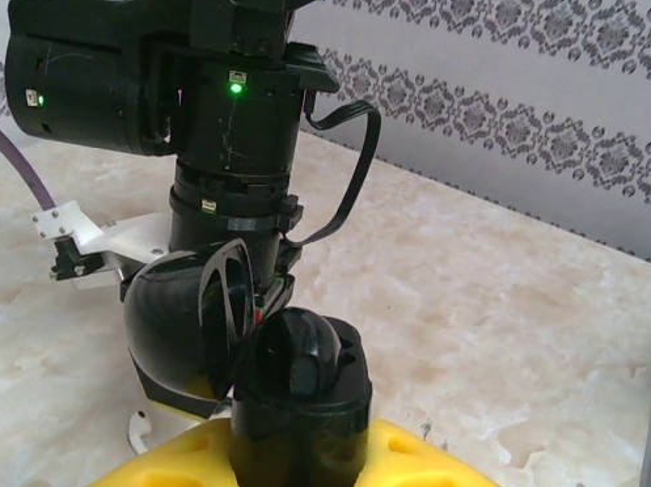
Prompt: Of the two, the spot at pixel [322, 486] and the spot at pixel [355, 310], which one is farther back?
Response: The spot at pixel [355, 310]

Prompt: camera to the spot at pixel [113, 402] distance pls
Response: ~32.7 centimetres

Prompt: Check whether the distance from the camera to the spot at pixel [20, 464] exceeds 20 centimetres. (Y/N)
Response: Y

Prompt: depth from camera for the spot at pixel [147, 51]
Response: ~21.7 centimetres

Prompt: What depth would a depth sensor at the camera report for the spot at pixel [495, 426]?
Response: ~36.3 centimetres

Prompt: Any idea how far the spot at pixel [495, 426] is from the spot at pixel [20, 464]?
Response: ~30.8 centimetres

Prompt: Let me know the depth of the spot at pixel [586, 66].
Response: ~62.9 centimetres

